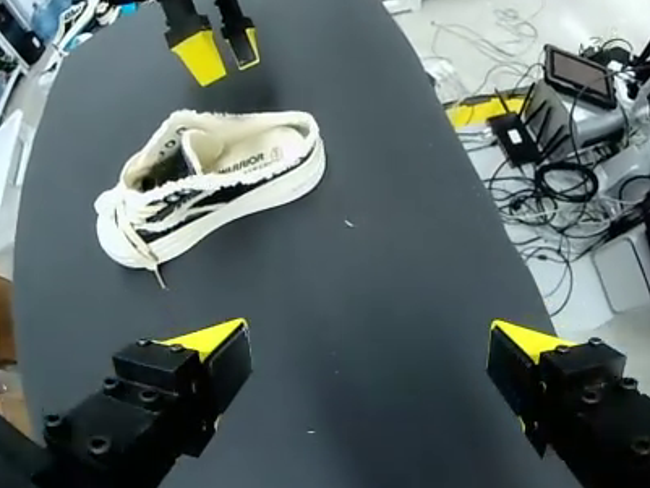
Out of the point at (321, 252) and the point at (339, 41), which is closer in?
The point at (321, 252), it seems.
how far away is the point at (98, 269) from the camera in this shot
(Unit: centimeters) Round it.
Depth: 36 centimetres.
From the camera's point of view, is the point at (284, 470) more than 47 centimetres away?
No.
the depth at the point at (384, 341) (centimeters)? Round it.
I'd say 28 centimetres.
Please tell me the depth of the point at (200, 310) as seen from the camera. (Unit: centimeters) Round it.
About 32 centimetres from the camera.
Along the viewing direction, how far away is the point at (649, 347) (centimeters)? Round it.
About 76 centimetres.
